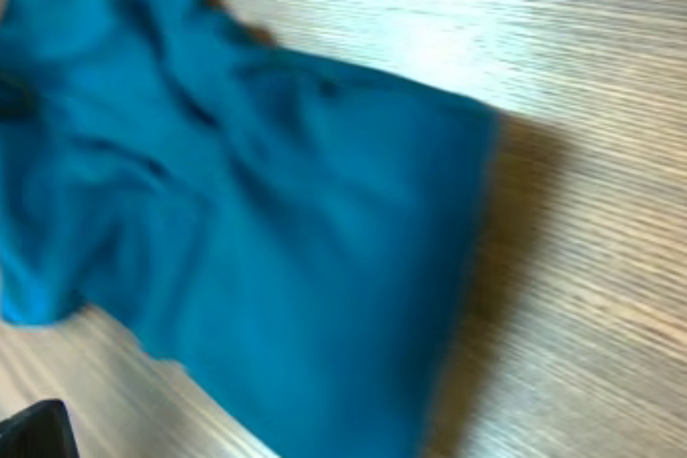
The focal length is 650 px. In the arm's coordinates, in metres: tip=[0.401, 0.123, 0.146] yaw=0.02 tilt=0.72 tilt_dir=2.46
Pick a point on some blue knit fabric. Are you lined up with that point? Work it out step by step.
Blue knit fabric: pixel (233, 184)
Where the gripper would land, going straight down: (653, 303)
Gap right in the image ~ -0.181 m
Gap up in the image ~ 0.045 m
Image right, in the arm's axes = (cos(yaw), sin(yaw)) = (cos(0.02), sin(0.02)) = (1.000, 0.020)
Image up, in the arm's axes = (-sin(yaw), cos(yaw)) = (-0.020, 1.000)
Move = gap right * image right + gap up * image up = -0.181 * (1.000, 0.020) + 0.045 * (-0.020, 1.000) = (-0.182, 0.041) m
Target = tip + move = (0.401, 0.123) + (-0.182, 0.041) = (0.219, 0.164) m
Distance to move = sqrt((-0.182)**2 + 0.041**2) = 0.187 m
Lined up (within 0.02 m)? 0.187 >= 0.02, so no
